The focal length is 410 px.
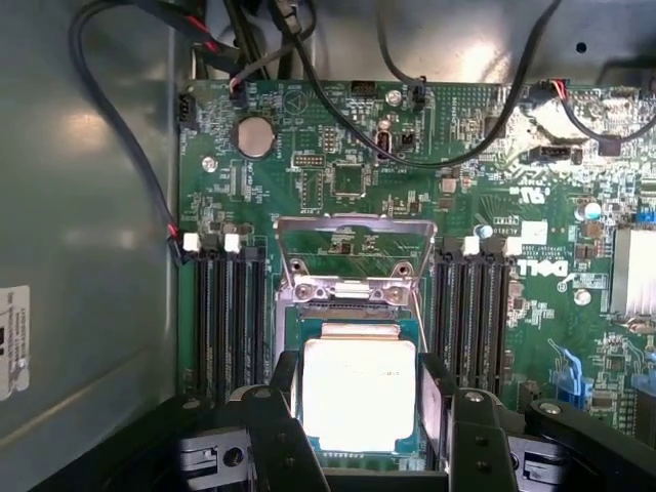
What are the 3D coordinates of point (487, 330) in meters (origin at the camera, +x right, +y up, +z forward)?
(0.082, -0.041, 0.207)

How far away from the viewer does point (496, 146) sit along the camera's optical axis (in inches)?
8.06

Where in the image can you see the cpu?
(360, 395)

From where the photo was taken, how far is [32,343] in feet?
0.386

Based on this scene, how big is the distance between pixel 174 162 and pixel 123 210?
53mm

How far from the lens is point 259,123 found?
20.4 cm

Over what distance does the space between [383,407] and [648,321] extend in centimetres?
16.2

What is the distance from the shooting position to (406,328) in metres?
0.149

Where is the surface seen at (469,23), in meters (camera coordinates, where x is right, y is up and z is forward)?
(0.077, 0.123, 0.216)

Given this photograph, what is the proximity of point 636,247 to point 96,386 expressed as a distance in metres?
0.247

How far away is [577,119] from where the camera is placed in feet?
0.622

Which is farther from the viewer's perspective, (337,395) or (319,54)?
(319,54)

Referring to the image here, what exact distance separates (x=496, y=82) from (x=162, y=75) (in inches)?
6.80

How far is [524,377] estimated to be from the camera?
0.211 meters

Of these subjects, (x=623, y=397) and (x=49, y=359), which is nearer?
(x=49, y=359)

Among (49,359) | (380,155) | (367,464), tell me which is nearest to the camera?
(49,359)

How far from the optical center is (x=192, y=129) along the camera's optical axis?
0.691ft

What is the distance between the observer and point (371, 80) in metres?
0.218
